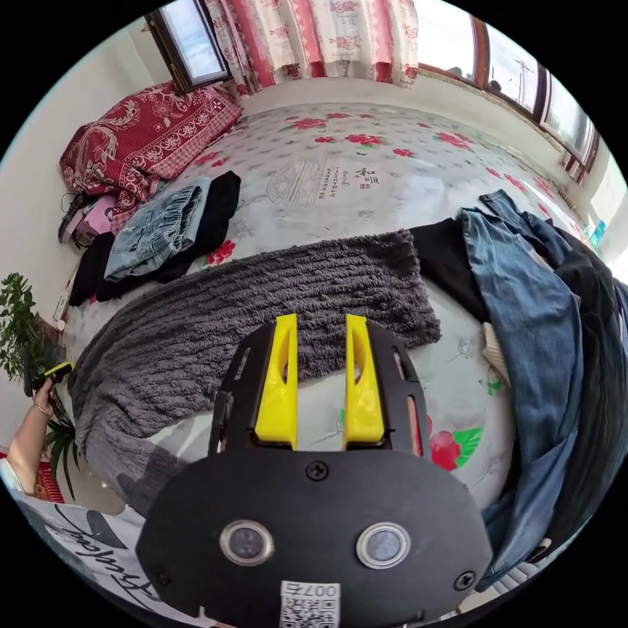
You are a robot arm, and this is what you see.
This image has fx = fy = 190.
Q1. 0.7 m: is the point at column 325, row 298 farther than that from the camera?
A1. No.

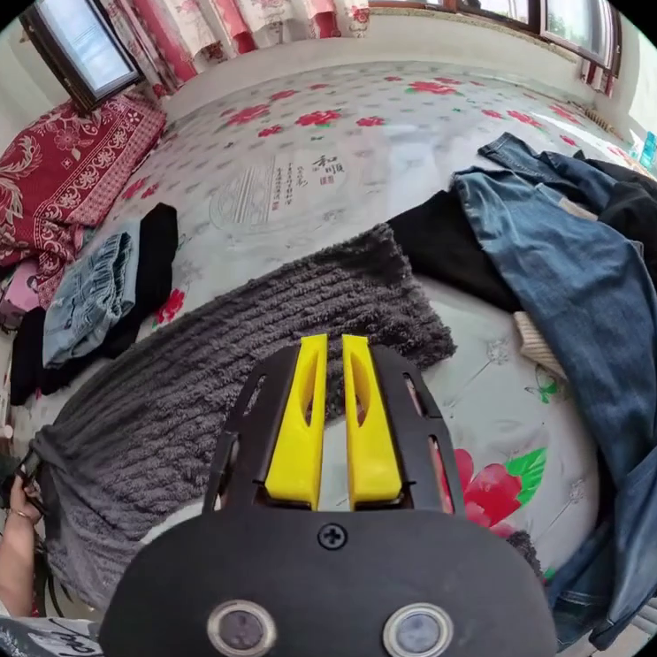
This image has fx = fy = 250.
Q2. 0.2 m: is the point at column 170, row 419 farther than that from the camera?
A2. Yes.

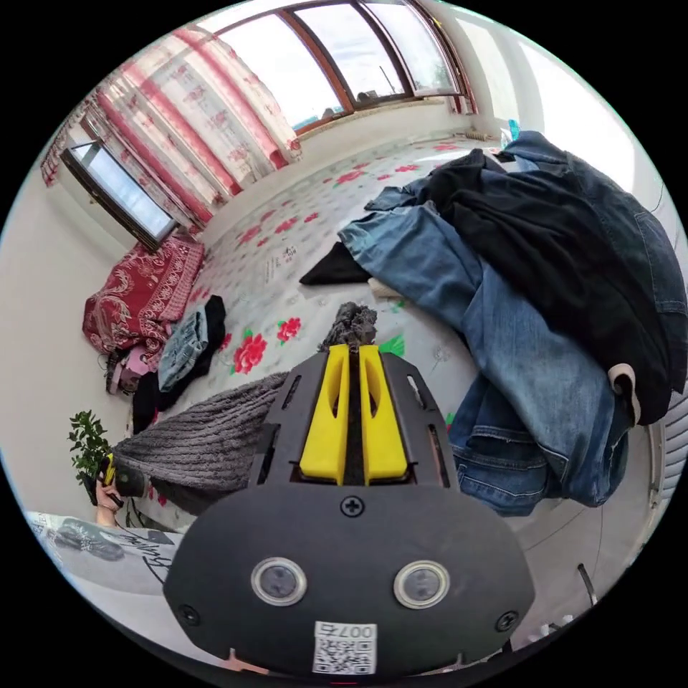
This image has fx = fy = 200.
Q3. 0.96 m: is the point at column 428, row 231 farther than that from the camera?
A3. No.

